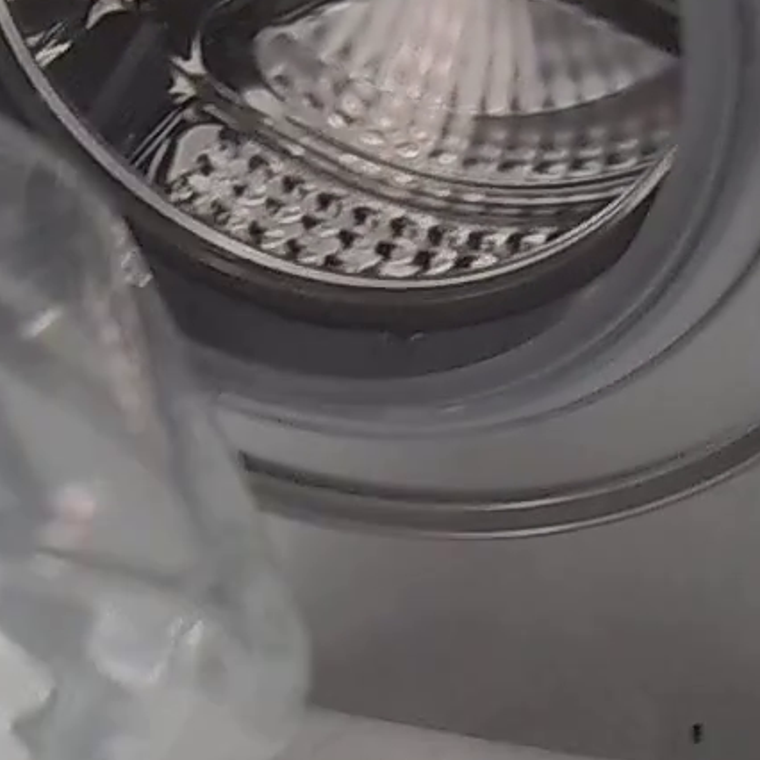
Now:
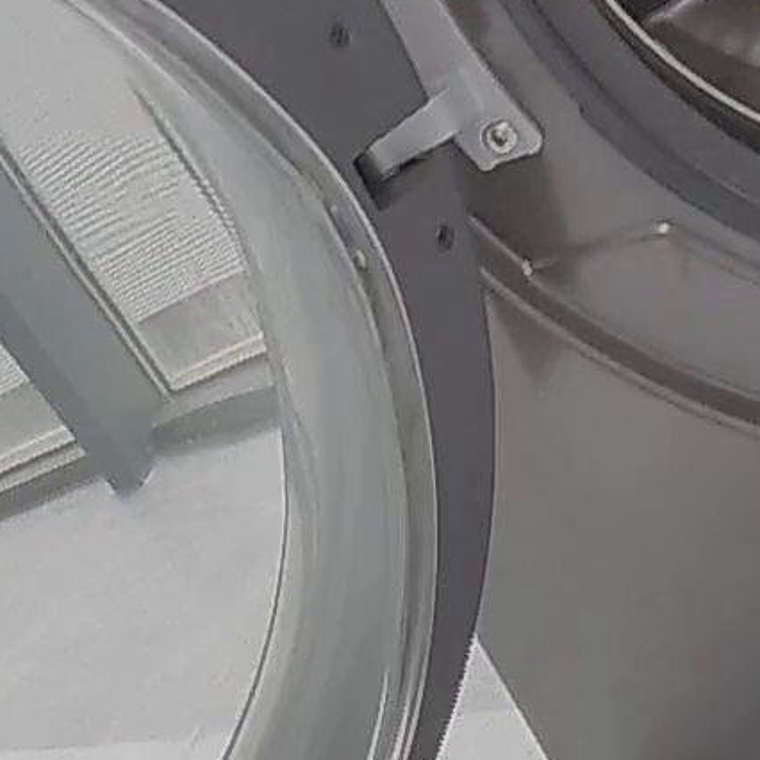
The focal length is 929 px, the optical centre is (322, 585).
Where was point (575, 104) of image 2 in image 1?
out of view
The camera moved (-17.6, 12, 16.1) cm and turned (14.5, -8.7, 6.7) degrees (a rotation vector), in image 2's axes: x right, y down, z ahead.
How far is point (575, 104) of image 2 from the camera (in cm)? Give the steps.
Match in image 1: out of view, so can't triangulate
Estimated depth ≈ 26.8 cm
